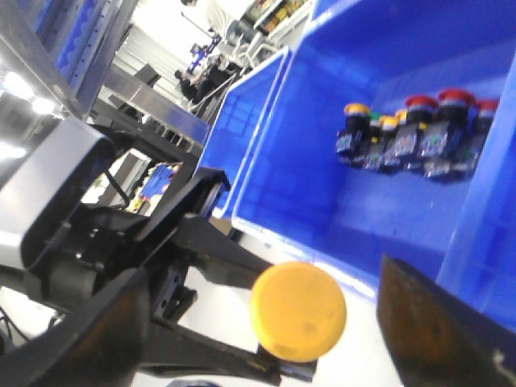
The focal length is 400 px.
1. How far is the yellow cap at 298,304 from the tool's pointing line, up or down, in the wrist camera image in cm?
down by 2.9 centimetres
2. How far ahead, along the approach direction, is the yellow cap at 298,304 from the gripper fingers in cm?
~3.3 centimetres
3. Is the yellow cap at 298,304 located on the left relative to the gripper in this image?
no
